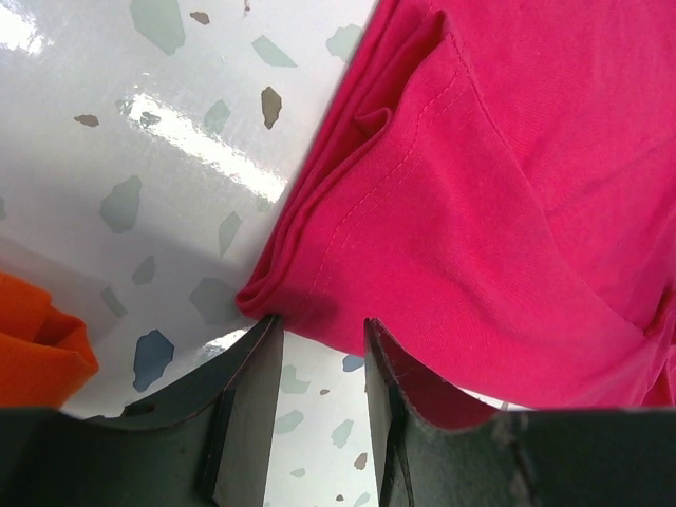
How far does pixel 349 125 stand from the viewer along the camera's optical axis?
0.478 ft

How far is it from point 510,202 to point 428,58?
84 millimetres

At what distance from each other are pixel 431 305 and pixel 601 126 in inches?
6.22

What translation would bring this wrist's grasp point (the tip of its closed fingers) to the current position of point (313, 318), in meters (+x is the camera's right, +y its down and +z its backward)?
(-0.004, 0.000, -0.015)

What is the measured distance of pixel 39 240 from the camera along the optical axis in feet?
0.356

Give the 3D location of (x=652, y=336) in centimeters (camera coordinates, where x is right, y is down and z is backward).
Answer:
(29.0, 7.5, -38.4)

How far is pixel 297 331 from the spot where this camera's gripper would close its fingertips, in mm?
18

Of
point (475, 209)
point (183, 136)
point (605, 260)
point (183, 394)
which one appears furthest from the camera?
point (605, 260)

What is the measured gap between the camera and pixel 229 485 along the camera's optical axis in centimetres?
7.6

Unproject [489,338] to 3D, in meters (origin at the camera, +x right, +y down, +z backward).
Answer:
(0.084, 0.047, -0.237)

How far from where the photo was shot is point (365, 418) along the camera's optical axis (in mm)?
205

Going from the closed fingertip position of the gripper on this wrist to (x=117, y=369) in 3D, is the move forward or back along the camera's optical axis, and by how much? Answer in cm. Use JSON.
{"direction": "back", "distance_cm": 1.9}

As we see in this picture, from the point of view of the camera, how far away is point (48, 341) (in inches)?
4.16

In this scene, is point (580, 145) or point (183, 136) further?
point (580, 145)

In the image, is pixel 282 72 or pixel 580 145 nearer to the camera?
pixel 282 72

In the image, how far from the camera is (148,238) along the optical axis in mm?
124

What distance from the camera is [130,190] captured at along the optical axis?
0.385 ft

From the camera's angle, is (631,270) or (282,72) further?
(631,270)

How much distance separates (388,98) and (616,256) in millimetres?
257

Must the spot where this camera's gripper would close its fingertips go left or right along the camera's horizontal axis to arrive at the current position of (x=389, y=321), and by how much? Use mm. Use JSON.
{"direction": "right", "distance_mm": 28}

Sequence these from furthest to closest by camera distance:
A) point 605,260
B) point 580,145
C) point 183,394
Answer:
1. point 605,260
2. point 580,145
3. point 183,394

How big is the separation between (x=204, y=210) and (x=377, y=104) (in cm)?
7.1

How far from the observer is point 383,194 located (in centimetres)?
15.6

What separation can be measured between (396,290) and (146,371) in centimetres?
10.4

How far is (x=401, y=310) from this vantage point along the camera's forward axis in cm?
19.1

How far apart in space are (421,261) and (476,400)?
11.2 cm

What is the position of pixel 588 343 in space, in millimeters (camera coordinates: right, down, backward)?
(188, 67, -315)
